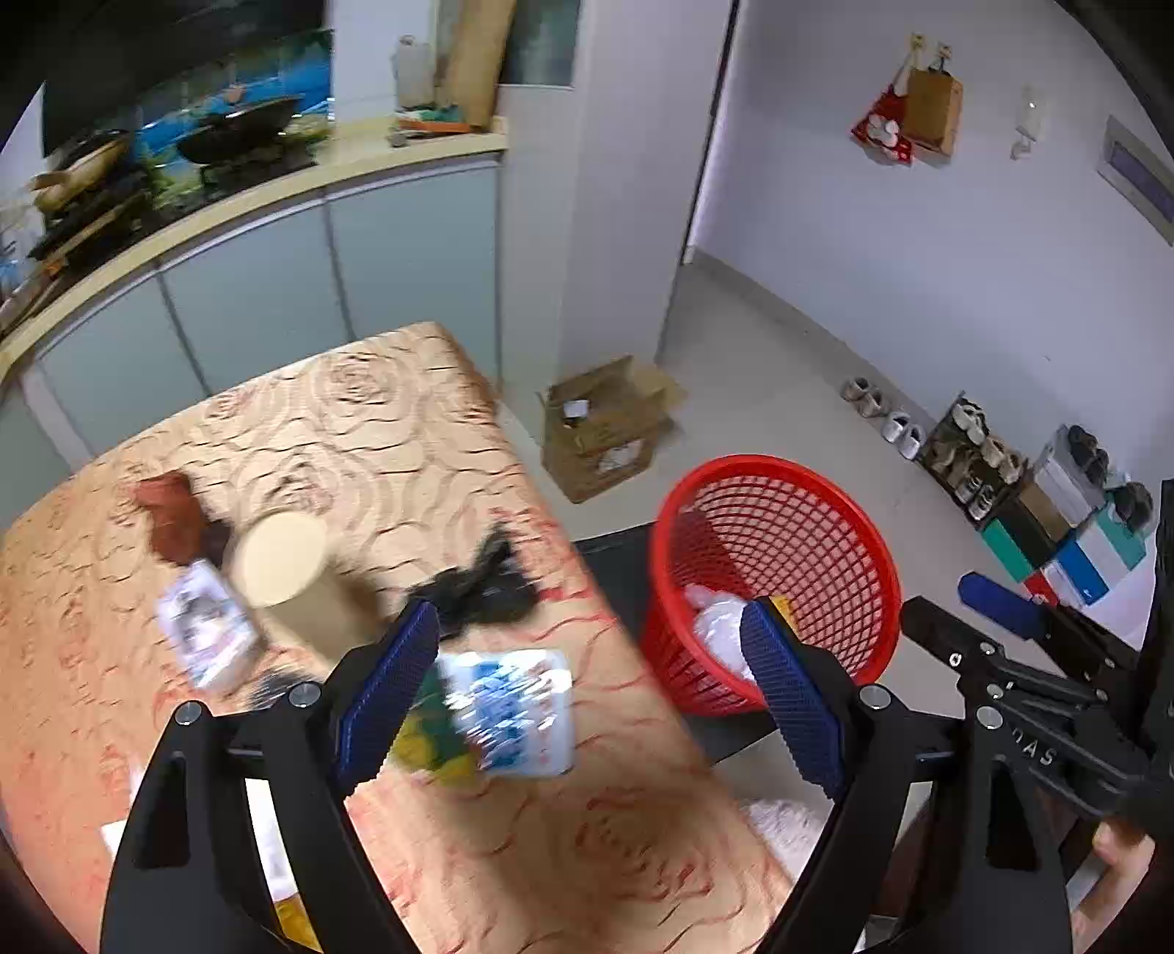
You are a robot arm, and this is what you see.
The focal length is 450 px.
From this photo, how wide is the cardboard box? Measure in cm. No need to be exact.

38 cm

Compare the depth of the paper cup and the table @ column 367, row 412. Which is farther?

the table

Measure the cardboard box @ column 602, row 426 to the black crumpled scrap @ column 478, row 588, straight line. Measure in cm. No need to be exact.

80 cm

Of the blue-white wrapper and the cardboard box, which lies nearer to the camera?

the blue-white wrapper

What's the distance to the black crumpled scrap from the camera position? Measure in cm. No need to be exact.

21 cm

